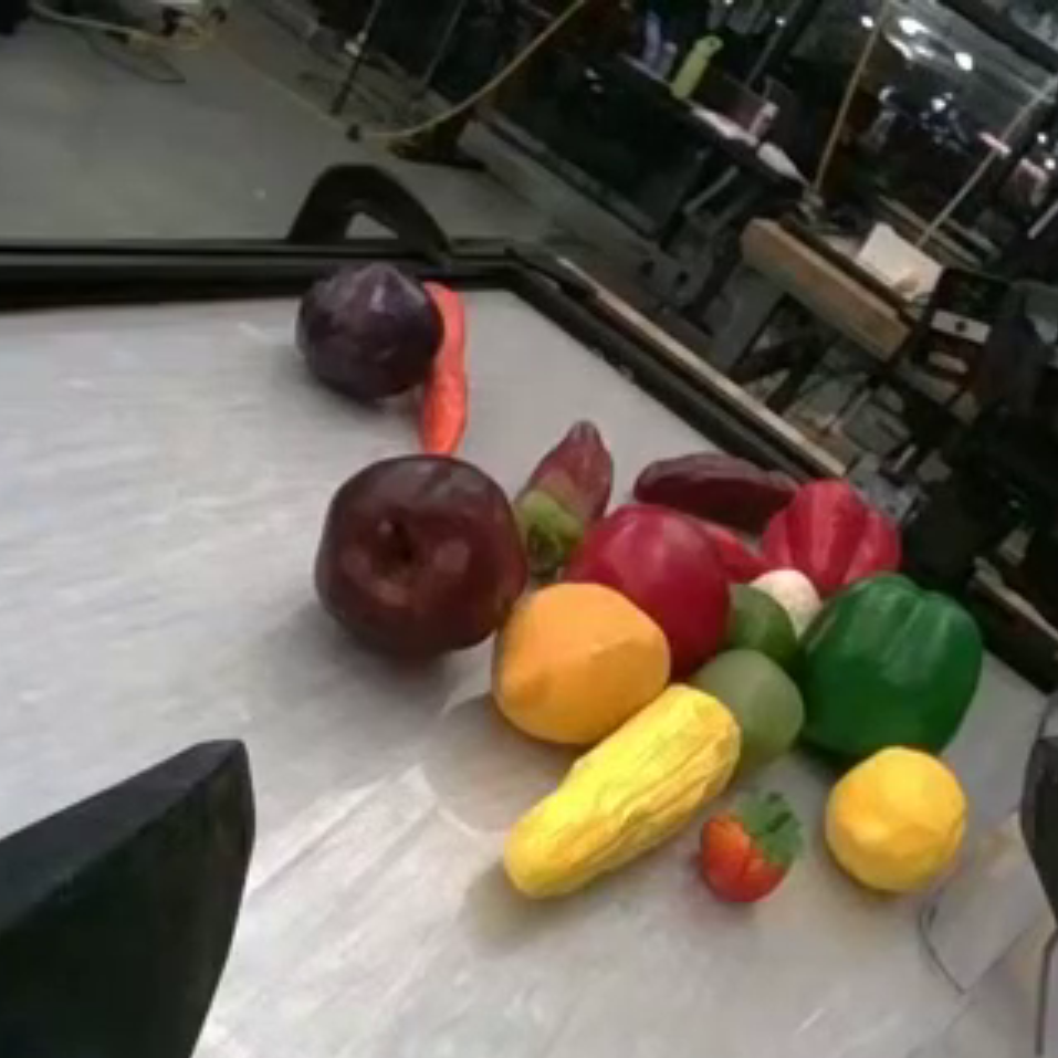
Input: When painting this scene from back to front, would the dark red pepper at x=830, y=535 be painted after the small strawberry at x=747, y=834?
Output: No.
Input: Is it a mistake to think the small strawberry at x=747, y=834 is smaller in real life than the green pepper at x=887, y=674?
Output: No.
Input: If you set aside whichever of the dark red pepper at x=830, y=535 and the yellow corn is farther from the camera, is the yellow corn what remains?
Output: Yes.
Input: From the camera's view, which side of the green pepper at x=887, y=674 should I push, left or right, to slide it toward the dark red apple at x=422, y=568?
Output: Right.
Input: Suppose the image is a map with north at the top. Is the dark red apple north of the small strawberry at x=747, y=834?
Output: Yes.
Input: Facing the camera, which way do I nudge the dark red apple so it gets nearer the dark red pepper at x=830, y=535, my right or left?
Output: Left.
